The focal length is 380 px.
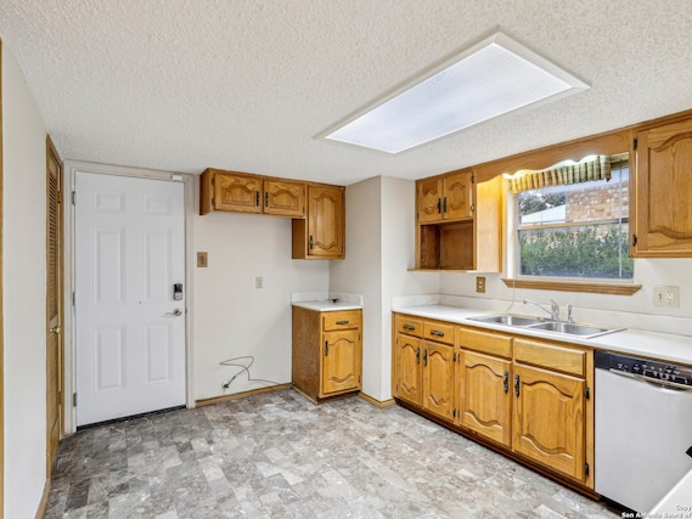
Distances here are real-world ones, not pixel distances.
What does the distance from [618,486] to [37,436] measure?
2.96 metres

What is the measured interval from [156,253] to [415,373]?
8.09 feet

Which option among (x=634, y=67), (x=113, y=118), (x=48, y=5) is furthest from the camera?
(x=113, y=118)

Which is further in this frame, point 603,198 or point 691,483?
point 603,198

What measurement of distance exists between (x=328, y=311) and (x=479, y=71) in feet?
7.88

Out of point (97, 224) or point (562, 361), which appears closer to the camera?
point (562, 361)

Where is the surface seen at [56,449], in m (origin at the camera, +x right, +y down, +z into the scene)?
(-2.04, 1.34, 2.62)

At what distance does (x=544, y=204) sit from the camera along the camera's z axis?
3058 millimetres

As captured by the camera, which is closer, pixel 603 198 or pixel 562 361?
pixel 562 361

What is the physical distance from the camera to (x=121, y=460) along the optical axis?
250cm

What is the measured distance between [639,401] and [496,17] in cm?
191

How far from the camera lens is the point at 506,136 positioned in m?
2.37

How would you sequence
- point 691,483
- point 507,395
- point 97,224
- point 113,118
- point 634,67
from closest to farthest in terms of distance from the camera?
point 691,483
point 634,67
point 113,118
point 507,395
point 97,224

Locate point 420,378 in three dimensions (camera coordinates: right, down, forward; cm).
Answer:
(62, 100, 321)

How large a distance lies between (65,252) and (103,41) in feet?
7.02

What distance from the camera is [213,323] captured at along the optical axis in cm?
355

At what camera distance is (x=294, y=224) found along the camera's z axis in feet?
12.8

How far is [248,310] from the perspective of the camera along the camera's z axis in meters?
3.74

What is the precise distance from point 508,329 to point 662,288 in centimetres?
90

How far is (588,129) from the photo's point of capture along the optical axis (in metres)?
2.25

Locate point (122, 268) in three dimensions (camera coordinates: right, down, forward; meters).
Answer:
(-1.88, 0.07, 3.13)

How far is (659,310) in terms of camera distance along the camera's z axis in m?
2.34

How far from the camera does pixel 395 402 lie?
138 inches
